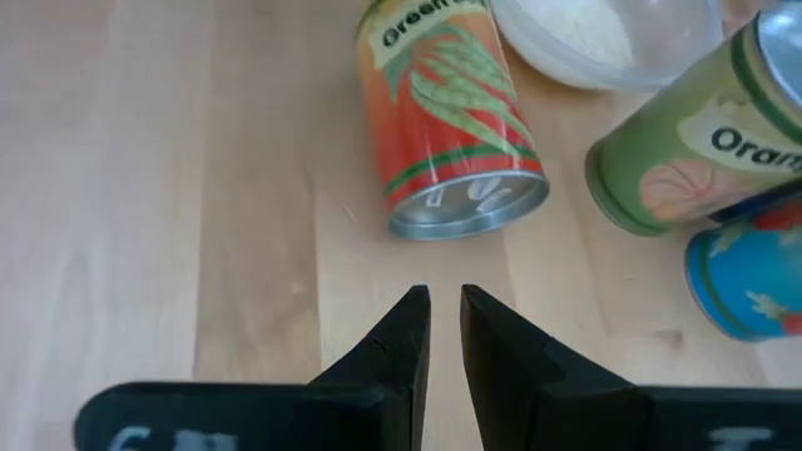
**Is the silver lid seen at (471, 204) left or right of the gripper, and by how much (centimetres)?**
My estimate is 1.8 cm right.

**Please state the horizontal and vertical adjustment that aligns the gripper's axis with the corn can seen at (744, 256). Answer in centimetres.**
Shift 15.9 cm right and 2.5 cm down.

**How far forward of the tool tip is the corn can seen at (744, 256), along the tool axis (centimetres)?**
Around 8.7 cm forward.

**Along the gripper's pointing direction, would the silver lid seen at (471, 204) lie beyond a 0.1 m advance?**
no

